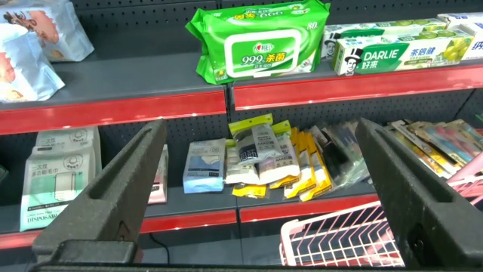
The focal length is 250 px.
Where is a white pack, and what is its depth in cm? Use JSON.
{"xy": [31, 82], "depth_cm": 38.8}
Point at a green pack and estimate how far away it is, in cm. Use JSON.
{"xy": [367, 55], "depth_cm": 41.1}
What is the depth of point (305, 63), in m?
0.421
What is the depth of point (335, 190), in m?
0.736
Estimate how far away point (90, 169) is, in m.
0.742
